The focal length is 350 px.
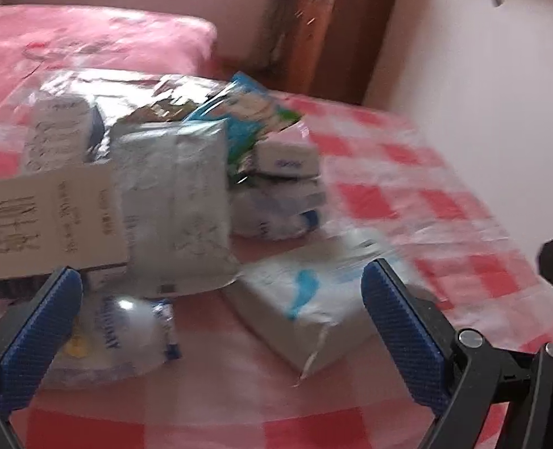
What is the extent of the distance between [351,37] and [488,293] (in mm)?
1505

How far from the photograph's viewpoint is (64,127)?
8.29 inches

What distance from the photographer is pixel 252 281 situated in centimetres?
20.1

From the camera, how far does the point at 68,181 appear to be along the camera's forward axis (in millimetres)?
146

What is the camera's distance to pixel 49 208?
0.14 m

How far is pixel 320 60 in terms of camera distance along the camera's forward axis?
59.22 inches

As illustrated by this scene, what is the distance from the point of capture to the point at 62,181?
145 millimetres

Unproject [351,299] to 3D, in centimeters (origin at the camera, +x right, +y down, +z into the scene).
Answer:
(4.3, 4.3, 19.4)

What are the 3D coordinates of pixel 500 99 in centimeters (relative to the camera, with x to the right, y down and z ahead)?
(66.1, -31.8, 80.5)

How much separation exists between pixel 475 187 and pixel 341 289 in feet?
2.98

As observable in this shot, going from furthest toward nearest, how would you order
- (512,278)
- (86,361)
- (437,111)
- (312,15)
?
(312,15), (437,111), (512,278), (86,361)

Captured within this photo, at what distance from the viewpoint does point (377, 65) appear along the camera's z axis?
1.52m

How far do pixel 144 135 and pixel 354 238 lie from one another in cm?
17.2

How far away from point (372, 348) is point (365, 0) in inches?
63.08

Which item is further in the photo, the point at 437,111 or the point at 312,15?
the point at 312,15

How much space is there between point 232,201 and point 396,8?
1.58 metres

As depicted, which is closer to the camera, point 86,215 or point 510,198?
point 86,215

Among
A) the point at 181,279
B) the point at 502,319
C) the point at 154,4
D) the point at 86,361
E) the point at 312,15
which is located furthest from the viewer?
the point at 154,4

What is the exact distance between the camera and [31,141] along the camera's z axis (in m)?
0.20

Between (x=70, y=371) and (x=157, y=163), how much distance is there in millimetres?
137

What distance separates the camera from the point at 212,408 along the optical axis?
0.498 feet

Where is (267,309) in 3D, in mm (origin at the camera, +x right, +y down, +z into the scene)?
(-4, 47, 188)

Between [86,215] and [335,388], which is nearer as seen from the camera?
[86,215]
